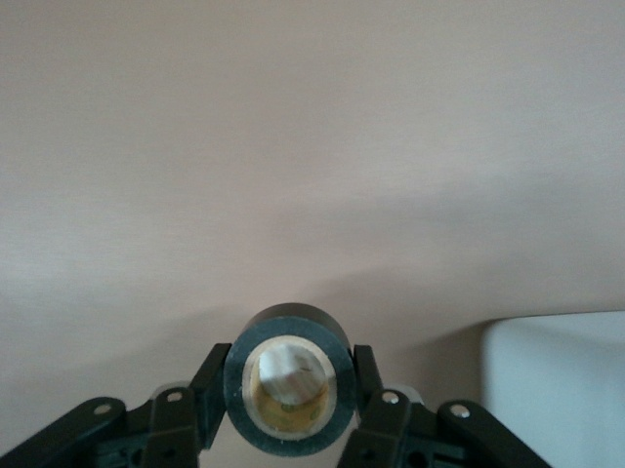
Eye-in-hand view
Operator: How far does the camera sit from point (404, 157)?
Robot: ~0.243m
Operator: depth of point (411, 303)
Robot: ~0.243m
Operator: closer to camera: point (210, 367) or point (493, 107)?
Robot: point (210, 367)
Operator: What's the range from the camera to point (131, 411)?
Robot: ~0.116m
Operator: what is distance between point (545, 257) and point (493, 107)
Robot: ~0.109m
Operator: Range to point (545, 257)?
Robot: ~0.258m
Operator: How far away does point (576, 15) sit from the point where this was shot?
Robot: ~0.265m
